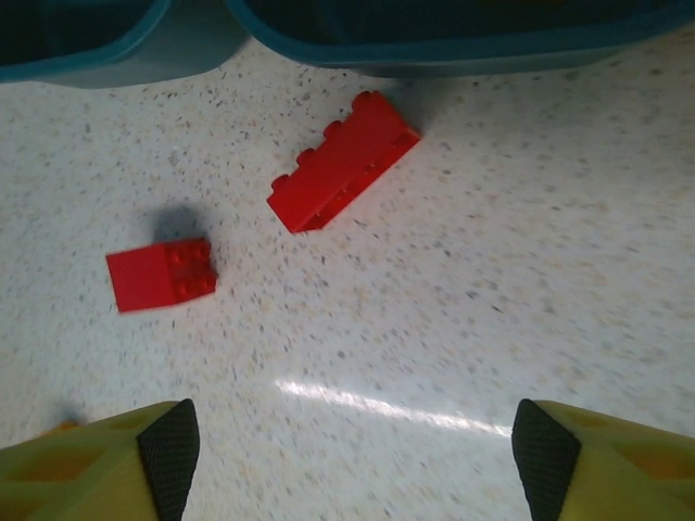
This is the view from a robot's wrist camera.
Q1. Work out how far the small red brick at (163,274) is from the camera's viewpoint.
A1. around 8.0 inches

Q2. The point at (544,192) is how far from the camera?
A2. around 6.7 inches

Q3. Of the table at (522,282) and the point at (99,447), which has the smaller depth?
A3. the point at (99,447)

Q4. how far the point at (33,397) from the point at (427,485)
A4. around 11.0 inches

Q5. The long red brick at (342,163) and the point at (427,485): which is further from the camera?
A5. the point at (427,485)

